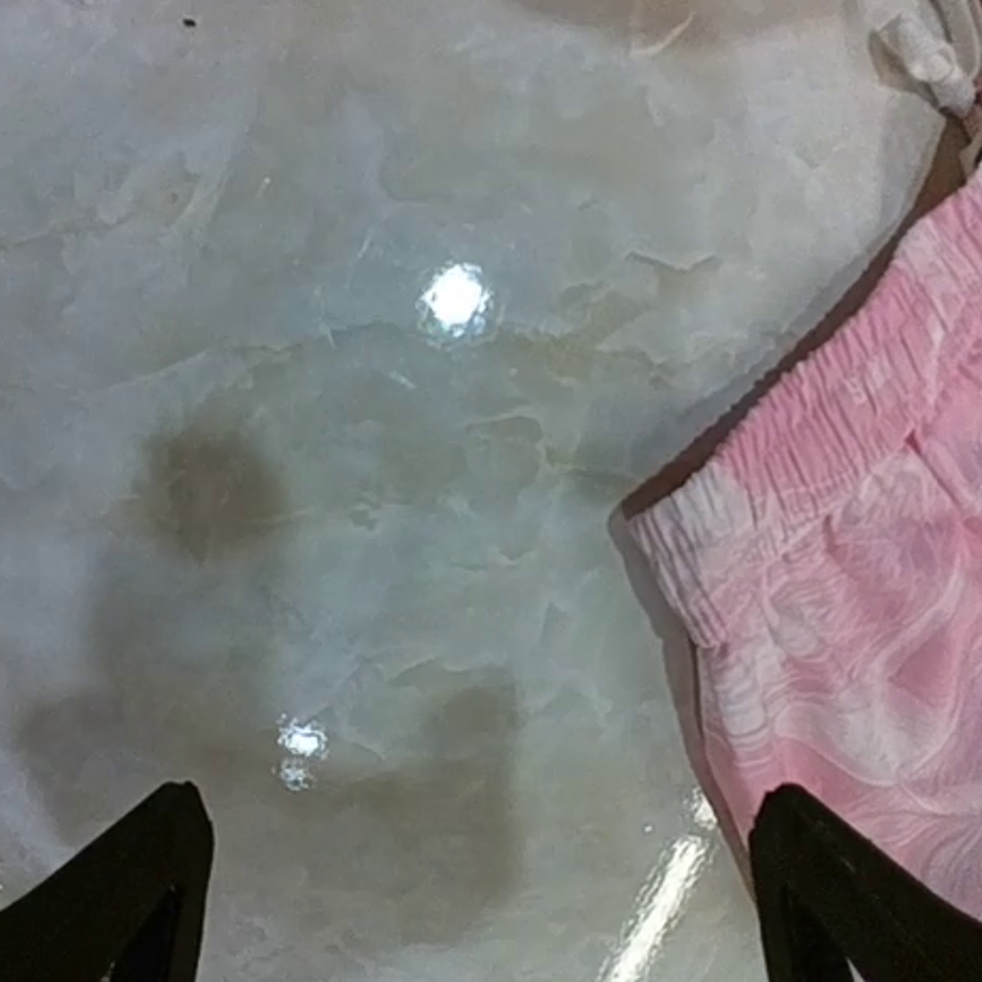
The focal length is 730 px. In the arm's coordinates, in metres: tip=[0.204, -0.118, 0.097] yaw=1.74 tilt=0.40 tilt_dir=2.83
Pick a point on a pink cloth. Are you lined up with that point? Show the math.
Pink cloth: pixel (912, 561)
Going straight down, the gripper lands at: (410, 632)
Offset right in the picture ~ 0.148 m
Offset up in the picture ~ 0.014 m
Picture right, in the arm's axes = (cos(yaw), sin(yaw)) = (cos(1.74), sin(1.74)) = (-0.168, 0.986)
Picture up, in the arm's axes = (-sin(yaw), cos(yaw)) = (-0.986, -0.168)
Move = offset right * picture right + offset up * picture up = 0.148 * (-0.168, 0.986) + 0.014 * (-0.986, -0.168) = (-0.039, 0.144) m
Target = tip + move = (0.204, -0.118) + (-0.039, 0.144) = (0.165, 0.026) m
Length of the move = sqrt((-0.039)**2 + 0.144**2) = 0.149 m
Lined up (within 0.02 m)? 0.149 >= 0.02, so no
